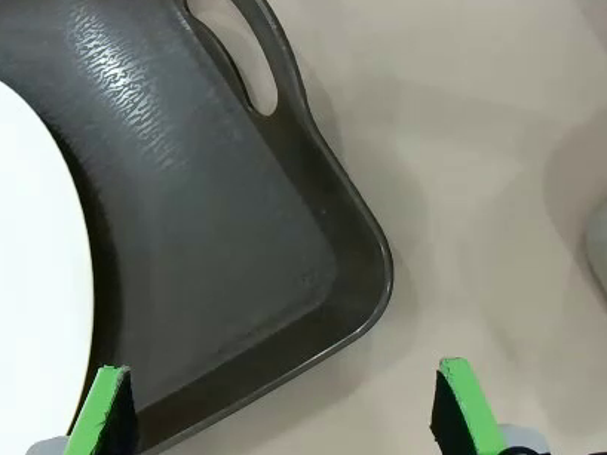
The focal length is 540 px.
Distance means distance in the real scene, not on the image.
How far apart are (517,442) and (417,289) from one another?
13.8cm

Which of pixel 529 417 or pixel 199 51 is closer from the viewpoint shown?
pixel 529 417

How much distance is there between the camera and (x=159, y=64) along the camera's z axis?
0.253m

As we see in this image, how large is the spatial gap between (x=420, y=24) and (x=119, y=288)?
0.195 meters

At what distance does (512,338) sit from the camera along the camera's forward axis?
232 millimetres

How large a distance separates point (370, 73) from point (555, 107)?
0.094m

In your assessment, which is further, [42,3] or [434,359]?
[42,3]

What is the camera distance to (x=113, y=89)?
257 mm

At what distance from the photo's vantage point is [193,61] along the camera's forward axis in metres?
0.251

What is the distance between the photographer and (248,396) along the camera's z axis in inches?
8.36

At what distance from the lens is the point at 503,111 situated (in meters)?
0.243

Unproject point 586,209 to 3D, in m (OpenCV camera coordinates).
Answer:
(0.136, -0.008, 0.235)

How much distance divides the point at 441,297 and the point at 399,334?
0.025 meters

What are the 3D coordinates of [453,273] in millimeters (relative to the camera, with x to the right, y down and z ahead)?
(68, 21, 237)

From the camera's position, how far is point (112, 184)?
0.818ft

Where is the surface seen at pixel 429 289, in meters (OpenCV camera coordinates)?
(0.057, 0.028, 0.237)

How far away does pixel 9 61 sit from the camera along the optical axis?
26.1cm

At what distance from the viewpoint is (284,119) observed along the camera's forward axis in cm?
23.1

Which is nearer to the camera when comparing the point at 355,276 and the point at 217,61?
the point at 355,276

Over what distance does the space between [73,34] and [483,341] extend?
0.854ft

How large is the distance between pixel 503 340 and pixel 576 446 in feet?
0.225
